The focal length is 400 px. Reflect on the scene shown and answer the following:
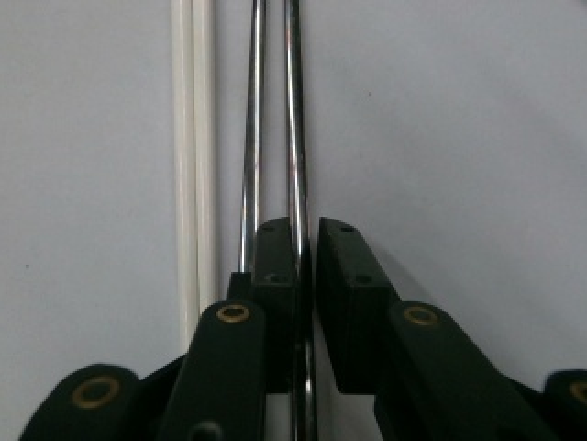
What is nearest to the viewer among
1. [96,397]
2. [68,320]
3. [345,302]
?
[96,397]

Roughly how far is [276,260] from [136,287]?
0.049 meters

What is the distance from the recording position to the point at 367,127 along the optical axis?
116mm

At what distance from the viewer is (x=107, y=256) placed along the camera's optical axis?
0.351 feet

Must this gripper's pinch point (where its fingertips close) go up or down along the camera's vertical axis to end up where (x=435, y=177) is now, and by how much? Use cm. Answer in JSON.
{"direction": "up", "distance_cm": 1.8}

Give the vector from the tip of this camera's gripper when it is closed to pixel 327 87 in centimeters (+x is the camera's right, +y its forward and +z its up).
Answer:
(0.9, 0.6, 4.6)

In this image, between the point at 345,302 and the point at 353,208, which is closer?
the point at 345,302

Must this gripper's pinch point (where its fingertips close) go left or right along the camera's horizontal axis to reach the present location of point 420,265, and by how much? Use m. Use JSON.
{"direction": "right", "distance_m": 0.033}

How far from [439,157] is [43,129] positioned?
4.58 inches

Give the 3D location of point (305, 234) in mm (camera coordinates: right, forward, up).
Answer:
(3, 96, -3)

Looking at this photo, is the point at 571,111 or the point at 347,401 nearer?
the point at 347,401

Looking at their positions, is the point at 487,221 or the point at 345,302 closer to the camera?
the point at 345,302

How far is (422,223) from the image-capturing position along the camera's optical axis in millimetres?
110

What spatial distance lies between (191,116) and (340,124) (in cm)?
4.4

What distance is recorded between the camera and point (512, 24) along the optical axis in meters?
0.123

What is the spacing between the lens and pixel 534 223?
111 mm

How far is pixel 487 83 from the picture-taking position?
0.391 ft

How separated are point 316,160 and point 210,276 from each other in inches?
1.72

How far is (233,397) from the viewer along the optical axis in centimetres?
4.9

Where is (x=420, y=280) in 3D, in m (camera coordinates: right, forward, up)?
(0.033, 0.107, -0.016)

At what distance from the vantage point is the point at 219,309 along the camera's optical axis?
6.7 cm

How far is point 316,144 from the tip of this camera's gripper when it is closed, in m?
0.029

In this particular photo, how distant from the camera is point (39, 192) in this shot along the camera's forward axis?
11.0 cm

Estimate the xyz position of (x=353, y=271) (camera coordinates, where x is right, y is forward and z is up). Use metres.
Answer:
(0.011, 0.074, -0.009)

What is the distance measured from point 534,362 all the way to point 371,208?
0.181ft

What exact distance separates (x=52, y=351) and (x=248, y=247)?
60mm

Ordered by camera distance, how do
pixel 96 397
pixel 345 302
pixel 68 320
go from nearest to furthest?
pixel 96 397 → pixel 345 302 → pixel 68 320
